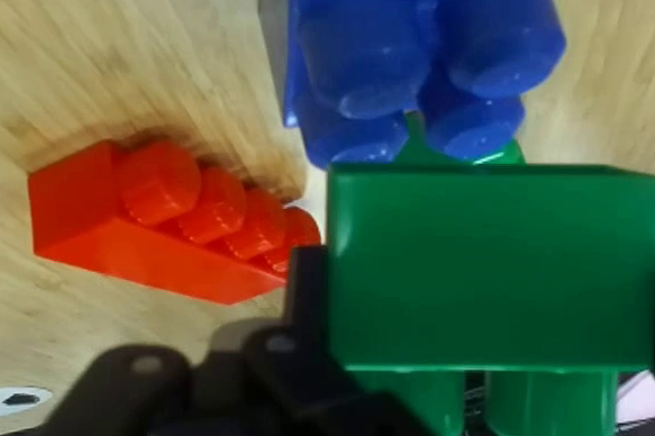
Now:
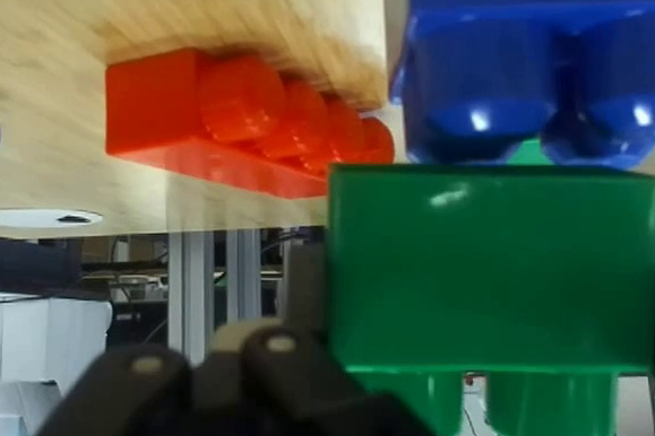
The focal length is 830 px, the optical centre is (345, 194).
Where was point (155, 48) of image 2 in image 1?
[72, 145]
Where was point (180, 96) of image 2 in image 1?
[99, 184]
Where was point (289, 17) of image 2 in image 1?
[190, 89]
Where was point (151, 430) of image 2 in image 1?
on the gripper
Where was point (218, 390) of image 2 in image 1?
on the gripper
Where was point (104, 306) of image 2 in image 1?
out of view
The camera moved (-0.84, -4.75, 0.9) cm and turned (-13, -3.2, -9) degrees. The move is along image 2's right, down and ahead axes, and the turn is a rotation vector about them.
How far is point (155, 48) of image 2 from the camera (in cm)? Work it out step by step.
Match in image 1: (72, 145)
Lens distortion: small
With the camera's turn undone = (72, 145) rotated by (13, 3.2, 9) degrees = (138, -87)
Parallax in y = -87 - 48 = -135 px
Pixels from centre = -87 - 194 = -281 px
Depth = (focal length × move down - pixels from centre × move ahead) / parallax = (830 × (-4.75) - (-281) × 0.9) / (-135) = (-3942.5 - (-252.9)) / (-135) = -3689.6 / (-135) = 27.3 cm
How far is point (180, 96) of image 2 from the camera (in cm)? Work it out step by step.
Match in image 1: (99, 184)
Lens distortion: small
With the camera's turn undone = (99, 184) rotated by (13, 3.2, 9) degrees = (161, -42)
Parallax in y = -42 - 96 = -138 px
Pixels from centre = -42 - 194 = -236 px
Depth = (focal length × move down - pixels from centre × move ahead) / parallax = (830 × (-4.75) - (-236) × 0.9) / (-138) = (-3942.5 - (-212.4)) / (-138) = -3730.1 / (-138) = 27.0 cm
